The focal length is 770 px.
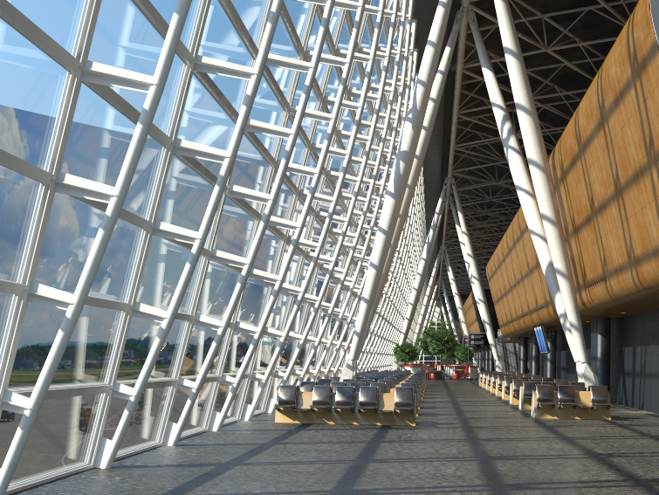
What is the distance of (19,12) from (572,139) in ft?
56.5

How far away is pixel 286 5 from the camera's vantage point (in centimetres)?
1442

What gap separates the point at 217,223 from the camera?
13001mm

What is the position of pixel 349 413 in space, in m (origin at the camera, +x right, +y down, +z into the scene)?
(0.47, 3.80, 17.41)

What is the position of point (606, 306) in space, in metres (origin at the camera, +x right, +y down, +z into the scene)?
(7.99, 1.74, 22.60)

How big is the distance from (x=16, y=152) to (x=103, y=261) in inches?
94.5

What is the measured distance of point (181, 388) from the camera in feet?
41.7

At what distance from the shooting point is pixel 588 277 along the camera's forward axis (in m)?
22.8

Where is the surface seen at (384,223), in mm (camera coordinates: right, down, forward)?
(1720, -734, 24695)

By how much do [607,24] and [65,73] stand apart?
36.6 metres

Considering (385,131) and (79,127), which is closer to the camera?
(79,127)

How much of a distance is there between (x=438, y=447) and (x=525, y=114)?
1373 centimetres

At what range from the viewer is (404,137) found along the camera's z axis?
962 inches

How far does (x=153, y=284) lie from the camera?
11.0 meters

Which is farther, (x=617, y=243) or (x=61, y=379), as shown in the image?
(x=617, y=243)

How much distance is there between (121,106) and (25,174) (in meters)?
1.90

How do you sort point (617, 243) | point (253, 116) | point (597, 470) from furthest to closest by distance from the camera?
point (617, 243), point (253, 116), point (597, 470)

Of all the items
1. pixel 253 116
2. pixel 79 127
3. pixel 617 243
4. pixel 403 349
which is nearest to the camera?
pixel 79 127

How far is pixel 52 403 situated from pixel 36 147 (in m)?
3.05

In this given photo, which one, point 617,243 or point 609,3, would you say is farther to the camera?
point 609,3

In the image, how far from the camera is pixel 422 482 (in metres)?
9.19

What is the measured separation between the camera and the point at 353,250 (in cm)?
2357

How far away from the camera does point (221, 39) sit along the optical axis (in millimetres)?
11591
